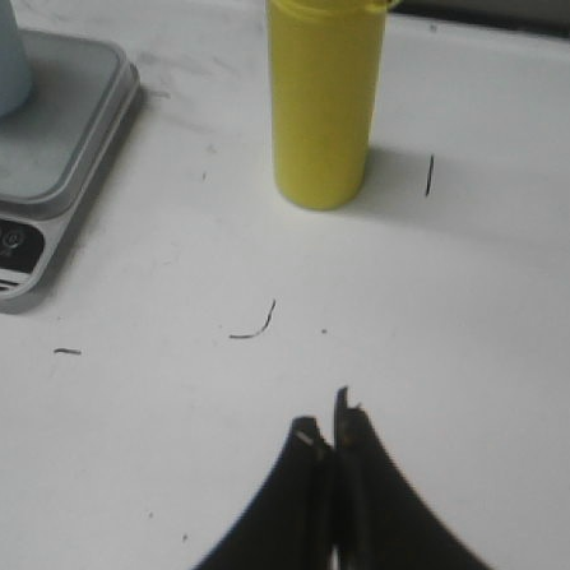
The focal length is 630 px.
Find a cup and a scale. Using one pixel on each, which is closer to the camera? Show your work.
Cup: pixel (325, 41), depth ≈ 30.3 cm
Scale: pixel (8, 184), depth ≈ 37.9 cm
Depths: 30.3 < 37.9
Answer: cup
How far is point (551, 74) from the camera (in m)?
0.505
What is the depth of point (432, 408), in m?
0.354
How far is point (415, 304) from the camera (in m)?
0.391
